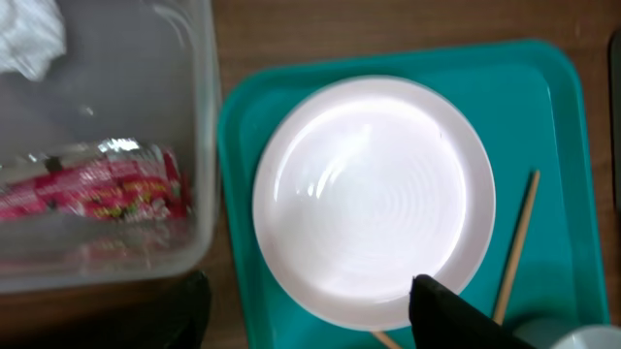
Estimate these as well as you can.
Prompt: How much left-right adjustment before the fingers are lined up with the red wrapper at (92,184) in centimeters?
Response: Taken left-right from the claw, the red wrapper at (92,184) is located 13.4 centimeters to the left.

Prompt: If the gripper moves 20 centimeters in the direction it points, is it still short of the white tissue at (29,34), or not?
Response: no

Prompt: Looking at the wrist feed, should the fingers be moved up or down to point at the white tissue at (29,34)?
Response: Judging by the wrist camera, the tool tip reaches alignment with the white tissue at (29,34) by moving up.

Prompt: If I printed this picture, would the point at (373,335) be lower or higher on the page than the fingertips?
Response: The point at (373,335) is lower in the picture.

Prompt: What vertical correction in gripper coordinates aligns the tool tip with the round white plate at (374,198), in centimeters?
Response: The TCP, moving up or down in the gripper's own frame to center on the round white plate at (374,198), needs to go 5.4 centimeters down.

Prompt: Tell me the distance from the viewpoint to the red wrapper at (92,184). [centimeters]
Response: In this image, the depth of the red wrapper at (92,184) is roughly 19.3 centimeters.

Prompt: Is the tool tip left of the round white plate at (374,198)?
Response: yes

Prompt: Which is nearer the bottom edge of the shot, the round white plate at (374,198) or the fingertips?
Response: The fingertips are closer to the bottom edge than the round white plate at (374,198).

